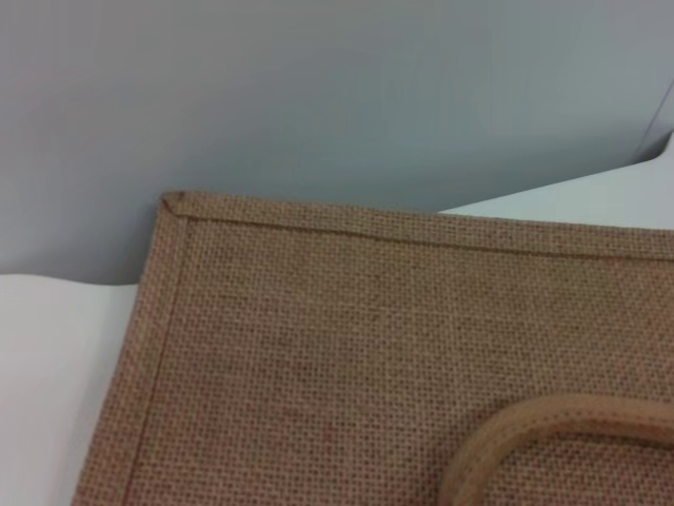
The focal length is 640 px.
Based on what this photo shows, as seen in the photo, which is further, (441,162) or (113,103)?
(441,162)

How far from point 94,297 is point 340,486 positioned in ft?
0.515

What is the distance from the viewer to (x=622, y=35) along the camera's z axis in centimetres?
33.5

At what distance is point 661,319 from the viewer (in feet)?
1.036

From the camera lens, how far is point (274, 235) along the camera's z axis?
0.321m

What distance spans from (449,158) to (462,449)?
0.556 feet

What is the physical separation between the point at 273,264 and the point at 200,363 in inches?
2.35

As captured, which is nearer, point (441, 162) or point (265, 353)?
point (265, 353)

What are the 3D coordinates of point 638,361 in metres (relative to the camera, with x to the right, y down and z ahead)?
(0.144, 0.049, 0.303)

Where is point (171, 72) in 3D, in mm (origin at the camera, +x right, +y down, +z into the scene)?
(-69, -80, 281)

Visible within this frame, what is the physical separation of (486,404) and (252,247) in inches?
5.19

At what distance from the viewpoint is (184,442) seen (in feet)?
0.876

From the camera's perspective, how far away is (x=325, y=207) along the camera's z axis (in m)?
0.331

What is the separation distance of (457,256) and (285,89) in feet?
0.388

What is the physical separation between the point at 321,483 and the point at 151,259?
13.3cm

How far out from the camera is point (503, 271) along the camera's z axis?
0.322m

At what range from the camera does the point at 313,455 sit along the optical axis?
267 millimetres

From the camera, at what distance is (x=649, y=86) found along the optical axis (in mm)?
369

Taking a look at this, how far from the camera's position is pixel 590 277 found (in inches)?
12.79

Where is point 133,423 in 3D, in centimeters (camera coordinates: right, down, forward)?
(-8.1, 6.9, 26.7)
